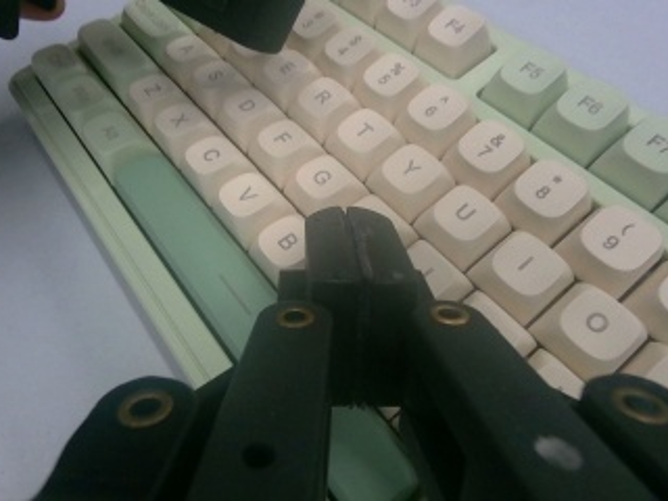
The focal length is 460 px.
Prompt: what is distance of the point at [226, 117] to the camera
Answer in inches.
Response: ~5.5 inches

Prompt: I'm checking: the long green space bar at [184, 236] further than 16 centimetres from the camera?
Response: Nope

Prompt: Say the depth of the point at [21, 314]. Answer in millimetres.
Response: ~139 millimetres

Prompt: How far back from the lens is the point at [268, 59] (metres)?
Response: ~0.148 metres

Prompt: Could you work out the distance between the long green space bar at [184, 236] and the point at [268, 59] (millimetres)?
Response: ~68 millimetres

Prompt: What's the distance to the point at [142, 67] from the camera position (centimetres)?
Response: ~15.2 centimetres

